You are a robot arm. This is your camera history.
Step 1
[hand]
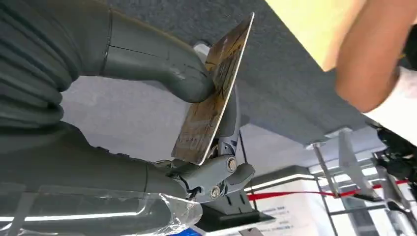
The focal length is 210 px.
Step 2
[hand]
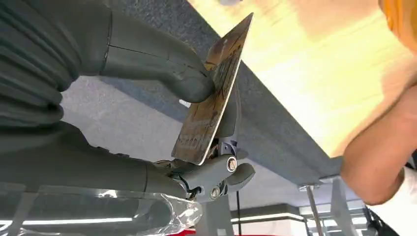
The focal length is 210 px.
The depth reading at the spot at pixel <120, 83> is 143 centimetres.
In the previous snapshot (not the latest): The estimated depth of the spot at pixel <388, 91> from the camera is 42 centimetres.
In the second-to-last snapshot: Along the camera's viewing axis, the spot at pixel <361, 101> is 45 centimetres out.
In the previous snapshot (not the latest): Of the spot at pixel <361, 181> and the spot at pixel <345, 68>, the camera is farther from the spot at pixel <361, 181>.
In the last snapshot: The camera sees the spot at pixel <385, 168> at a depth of 38 centimetres.
